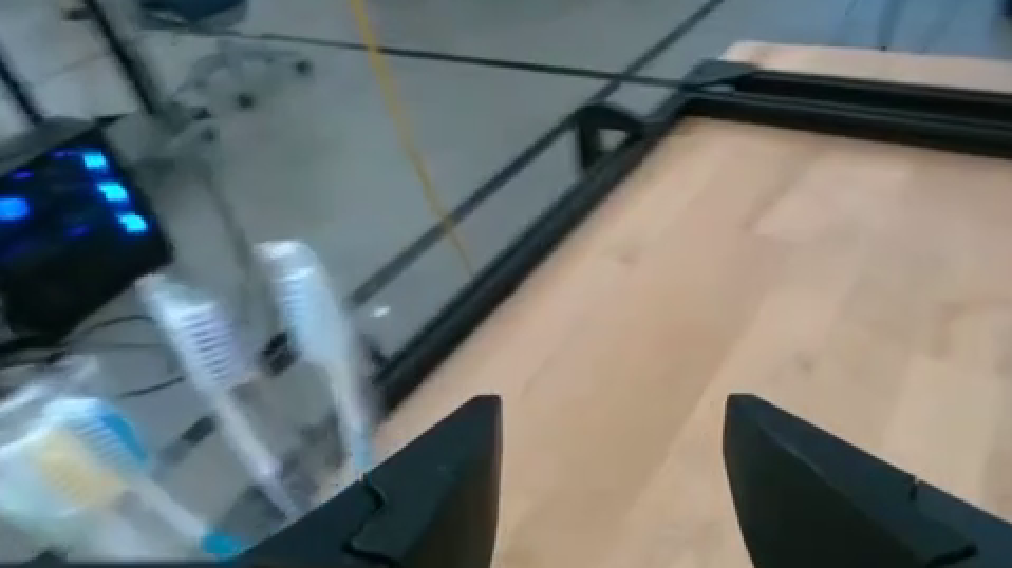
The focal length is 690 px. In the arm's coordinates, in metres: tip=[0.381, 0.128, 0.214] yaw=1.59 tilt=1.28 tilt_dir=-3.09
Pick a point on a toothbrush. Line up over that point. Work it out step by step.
Toothbrush: at (326, 343)
Spot straight below the gripper: below the picture
Gap right in the picture: about -0.083 m
Gap up in the picture: about 0.082 m
Picture right, in the arm's axes = (cos(yaw), sin(yaw)) = (cos(1.59), sin(1.59)) = (-0.019, 1.000)
Picture up, in the arm's axes = (-sin(yaw), cos(yaw)) = (-1.000, -0.019)
Move = gap right * picture right + gap up * picture up = -0.083 * (-0.019, 1.000) + 0.082 * (-1.000, -0.019) = (-0.080, -0.085) m
Goal = tip + move = (0.381, 0.128) + (-0.080, -0.085) = (0.301, 0.043) m
Distance to move = sqrt((-0.080)^2 + (-0.085)^2) = 0.117 m
Lined up to begin with (within 0.02 m)? 0.117 >= 0.02, so no
